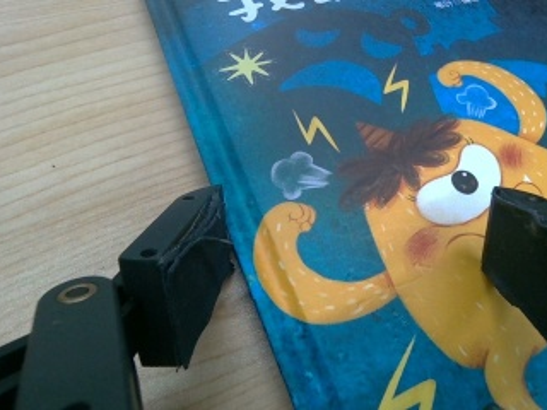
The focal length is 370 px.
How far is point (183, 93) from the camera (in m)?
0.117
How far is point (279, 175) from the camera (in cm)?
10.1
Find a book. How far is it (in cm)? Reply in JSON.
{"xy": [378, 106], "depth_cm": 11.9}
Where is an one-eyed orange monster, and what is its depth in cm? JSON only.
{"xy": [431, 168], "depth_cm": 10.7}
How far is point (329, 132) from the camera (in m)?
0.109
